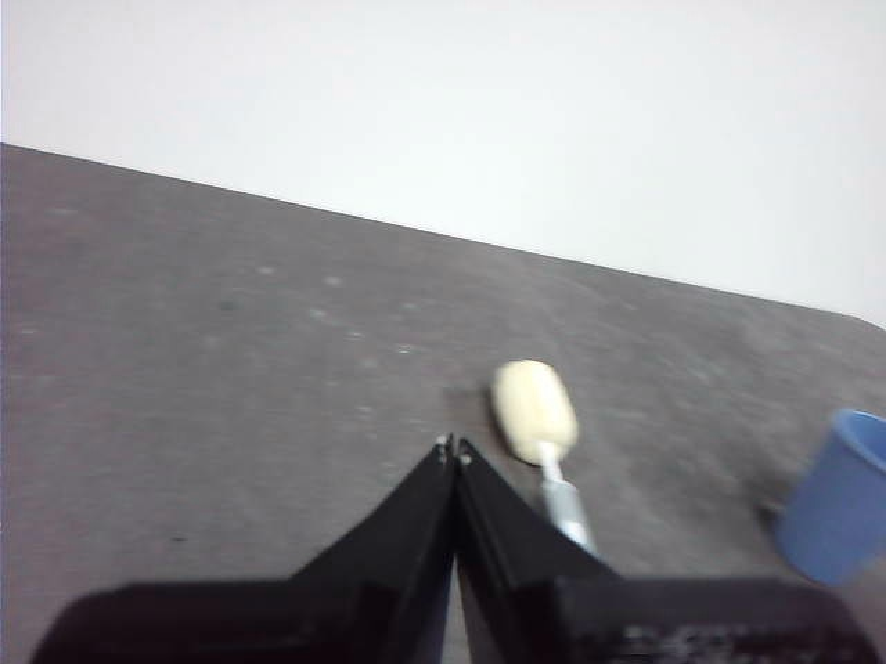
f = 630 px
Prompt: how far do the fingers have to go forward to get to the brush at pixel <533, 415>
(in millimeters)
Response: 284

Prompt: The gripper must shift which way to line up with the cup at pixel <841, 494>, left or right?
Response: right

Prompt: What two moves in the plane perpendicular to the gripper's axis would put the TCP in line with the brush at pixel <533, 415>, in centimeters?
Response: 5.7 right / 14.0 down

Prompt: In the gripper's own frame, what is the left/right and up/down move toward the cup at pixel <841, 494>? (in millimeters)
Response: 258 right / 177 down

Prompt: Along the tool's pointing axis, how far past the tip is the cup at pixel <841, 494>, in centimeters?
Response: 24.2

